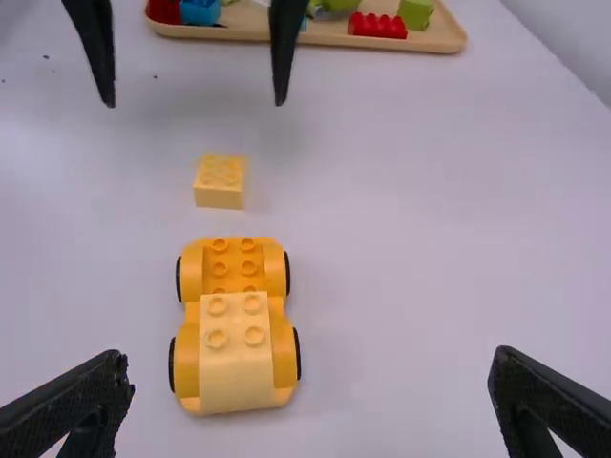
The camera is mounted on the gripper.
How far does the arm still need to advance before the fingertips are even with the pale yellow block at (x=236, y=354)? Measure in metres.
~0.053 m

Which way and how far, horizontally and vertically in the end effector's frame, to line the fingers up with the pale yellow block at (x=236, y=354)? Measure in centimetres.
3.1 cm to the left and 4.5 cm down

